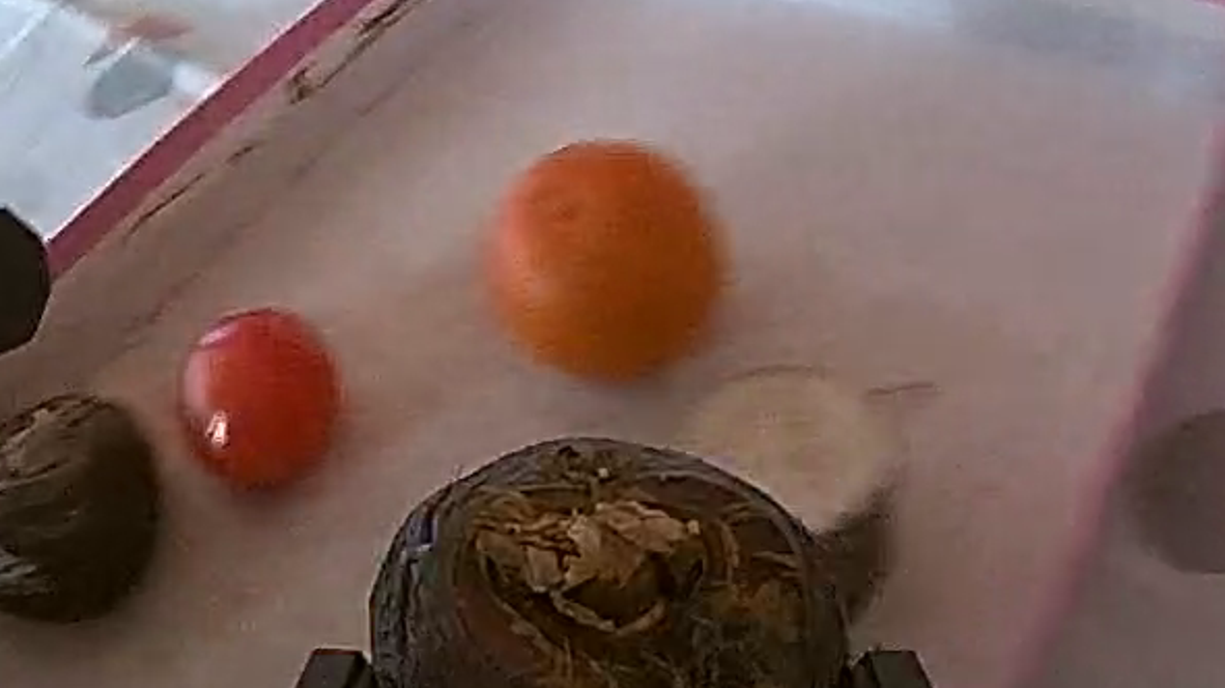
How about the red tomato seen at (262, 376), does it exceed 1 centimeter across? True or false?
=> True.
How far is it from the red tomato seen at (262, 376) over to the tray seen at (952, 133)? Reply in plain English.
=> The distance is about 13.9 centimeters.
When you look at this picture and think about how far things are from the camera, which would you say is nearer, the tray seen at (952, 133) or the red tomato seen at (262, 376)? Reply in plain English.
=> The red tomato is nearer.
